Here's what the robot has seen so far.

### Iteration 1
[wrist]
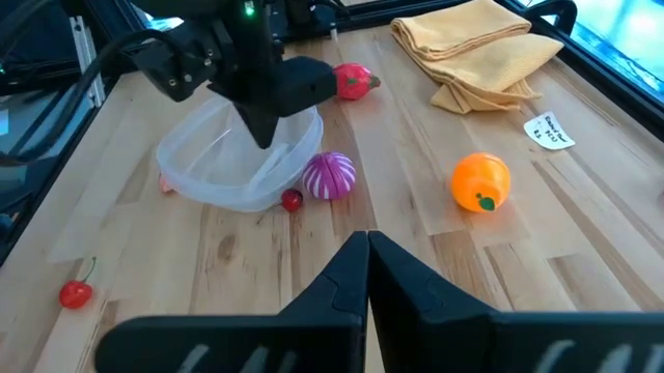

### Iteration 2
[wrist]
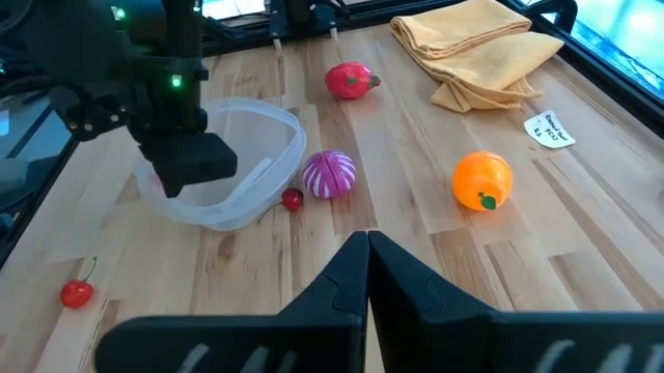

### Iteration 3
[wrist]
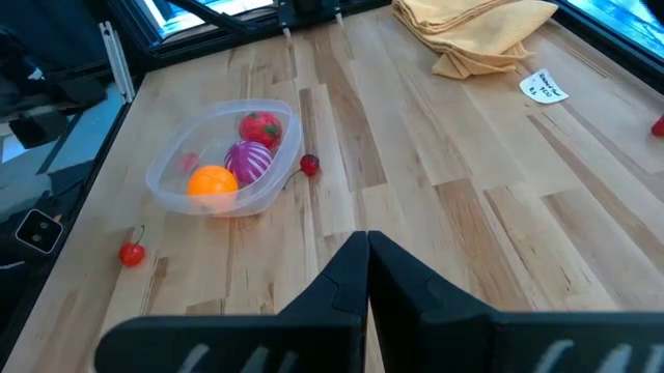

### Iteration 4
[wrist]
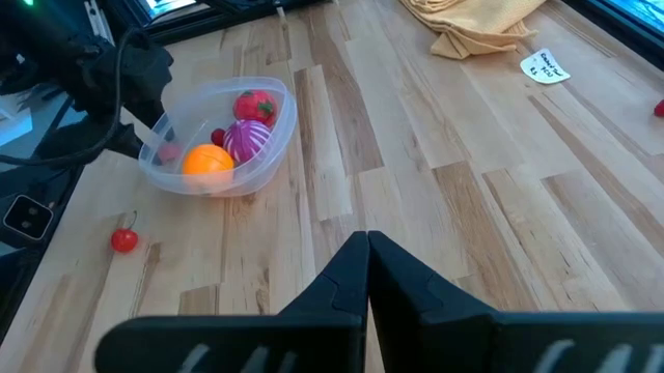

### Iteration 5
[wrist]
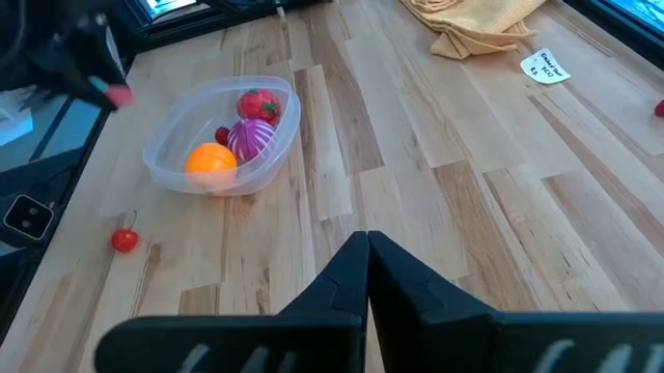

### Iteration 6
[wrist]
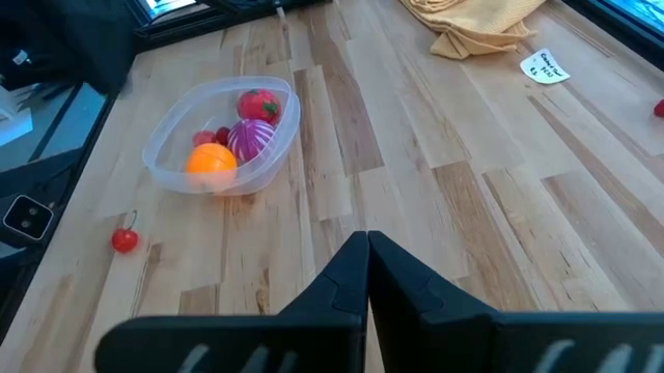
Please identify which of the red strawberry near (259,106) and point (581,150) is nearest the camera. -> It's point (581,150).
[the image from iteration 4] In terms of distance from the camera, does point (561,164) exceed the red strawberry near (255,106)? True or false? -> false
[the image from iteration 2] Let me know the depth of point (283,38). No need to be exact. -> 62 centimetres.
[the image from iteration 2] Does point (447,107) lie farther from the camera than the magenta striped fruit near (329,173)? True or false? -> true
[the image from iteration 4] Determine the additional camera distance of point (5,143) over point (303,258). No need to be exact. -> Around 182 centimetres, I think.
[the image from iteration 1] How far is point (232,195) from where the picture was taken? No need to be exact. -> 34 centimetres or so.
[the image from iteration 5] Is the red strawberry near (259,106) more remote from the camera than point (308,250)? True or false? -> true
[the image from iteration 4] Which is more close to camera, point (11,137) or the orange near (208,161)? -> The closer one is the orange near (208,161).
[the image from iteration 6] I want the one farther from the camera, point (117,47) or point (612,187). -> It's point (117,47).
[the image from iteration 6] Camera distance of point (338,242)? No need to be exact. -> Around 32 centimetres.
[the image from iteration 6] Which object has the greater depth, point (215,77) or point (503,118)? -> Point (215,77) is the farther one.
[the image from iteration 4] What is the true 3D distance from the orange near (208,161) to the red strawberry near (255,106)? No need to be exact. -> Roughly 10 centimetres in a straight line.
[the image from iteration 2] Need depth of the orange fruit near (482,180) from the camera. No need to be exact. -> The depth is 31 centimetres.
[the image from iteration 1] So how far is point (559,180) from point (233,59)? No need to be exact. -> Estimated: 33 centimetres.
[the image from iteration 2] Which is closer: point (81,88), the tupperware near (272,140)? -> Pretty sure it's point (81,88).
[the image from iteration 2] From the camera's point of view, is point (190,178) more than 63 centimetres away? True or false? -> false
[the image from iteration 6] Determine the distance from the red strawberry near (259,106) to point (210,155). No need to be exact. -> Straight line: 8 centimetres.
